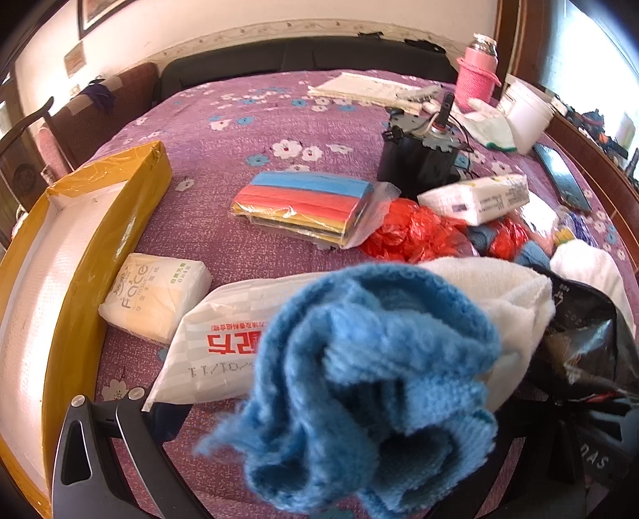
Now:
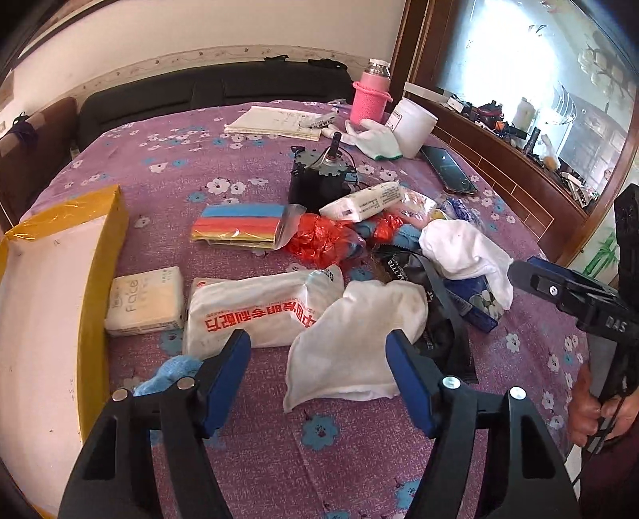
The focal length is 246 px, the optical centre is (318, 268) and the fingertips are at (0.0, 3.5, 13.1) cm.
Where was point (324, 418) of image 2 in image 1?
[344, 512]
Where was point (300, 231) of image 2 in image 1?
[387, 224]
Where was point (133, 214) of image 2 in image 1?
[178, 175]
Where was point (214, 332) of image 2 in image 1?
[220, 356]
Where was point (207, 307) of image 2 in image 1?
[218, 313]
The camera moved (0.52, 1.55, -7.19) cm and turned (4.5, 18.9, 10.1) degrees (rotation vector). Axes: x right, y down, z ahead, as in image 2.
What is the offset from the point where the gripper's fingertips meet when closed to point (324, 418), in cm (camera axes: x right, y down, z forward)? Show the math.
Match in image 1: (344, 512)
Lens distortion: too large to triangulate
Depth by eye: about 13.2 cm
Right of the camera: about 0.4 cm
Down from the camera: about 9.3 cm
Offset = (right, down, depth) - fingertips = (0.4, 9.3, 13.2) - (0.0, 3.5, 13.1) = (0.4, 5.8, 0.1) cm
Between the fingers? no
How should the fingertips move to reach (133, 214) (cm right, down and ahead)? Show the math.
Match in image 1: (178, 175)
Lens distortion: too large to triangulate
Depth by eye: about 22.2 cm
Right of the camera: about -21.5 cm
Down from the camera: about -6.3 cm
Offset = (right, down, depth) - fingertips = (-21.5, -6.3, 22.2) - (0.0, 3.5, 13.1) = (-21.5, -9.8, 9.1) cm
Between the fingers? no
